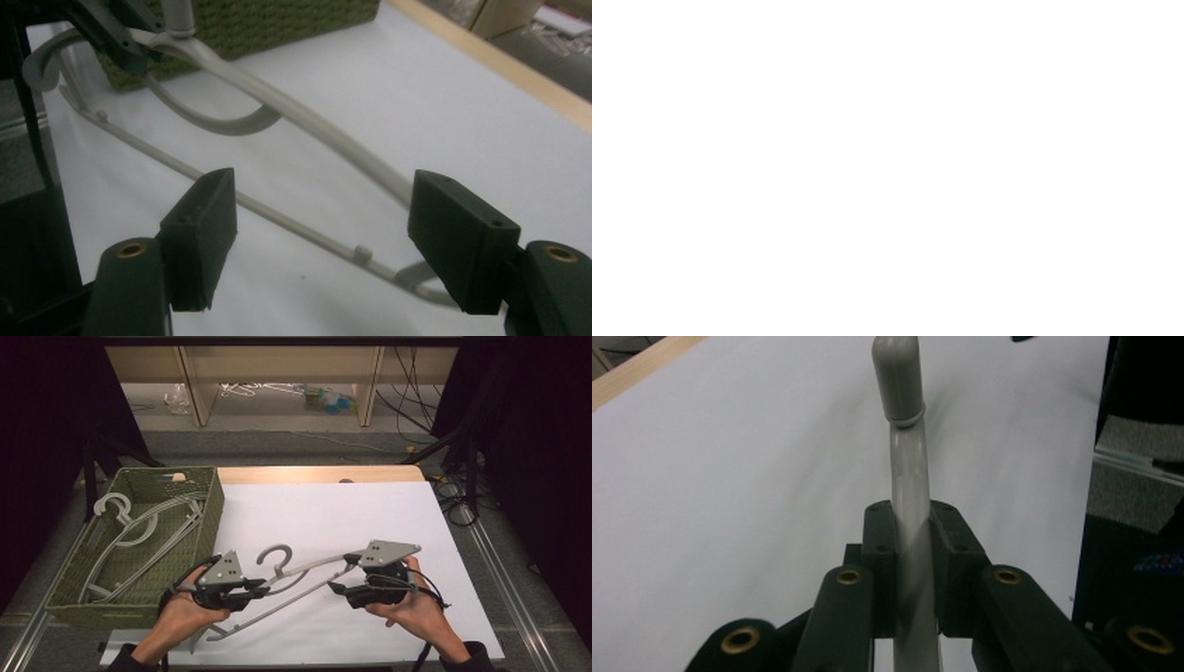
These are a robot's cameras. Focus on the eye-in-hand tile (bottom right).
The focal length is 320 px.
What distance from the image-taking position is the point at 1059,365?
1.263ft

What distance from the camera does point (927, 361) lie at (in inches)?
15.35

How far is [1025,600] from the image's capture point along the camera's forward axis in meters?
0.06

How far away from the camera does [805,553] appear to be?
0.798 feet

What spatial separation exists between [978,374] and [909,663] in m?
0.37

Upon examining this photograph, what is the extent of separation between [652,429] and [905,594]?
1.178ft

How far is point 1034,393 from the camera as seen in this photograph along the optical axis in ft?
1.17

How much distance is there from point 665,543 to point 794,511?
0.10m

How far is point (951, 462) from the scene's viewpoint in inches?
11.79

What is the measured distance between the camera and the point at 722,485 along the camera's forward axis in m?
0.28

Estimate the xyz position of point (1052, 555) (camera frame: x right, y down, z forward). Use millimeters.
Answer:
(128, 40, 246)

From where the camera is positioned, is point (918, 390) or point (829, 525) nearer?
point (918, 390)

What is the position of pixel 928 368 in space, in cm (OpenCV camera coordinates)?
(4.9, -16.4, 38.2)

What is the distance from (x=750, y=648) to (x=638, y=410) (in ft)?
1.32

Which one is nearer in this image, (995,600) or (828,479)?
(995,600)

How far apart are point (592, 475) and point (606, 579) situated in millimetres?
122

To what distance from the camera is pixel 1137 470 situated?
43.33 inches

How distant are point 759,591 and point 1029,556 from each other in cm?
20.4

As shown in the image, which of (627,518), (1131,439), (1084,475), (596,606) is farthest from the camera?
(1131,439)

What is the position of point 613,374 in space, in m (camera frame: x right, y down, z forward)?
(-0.369, -0.174, 0.412)

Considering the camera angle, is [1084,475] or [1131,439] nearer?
[1084,475]

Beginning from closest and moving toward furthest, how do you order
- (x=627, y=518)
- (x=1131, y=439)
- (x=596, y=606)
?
(x=596, y=606) → (x=627, y=518) → (x=1131, y=439)

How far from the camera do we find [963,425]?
327 millimetres
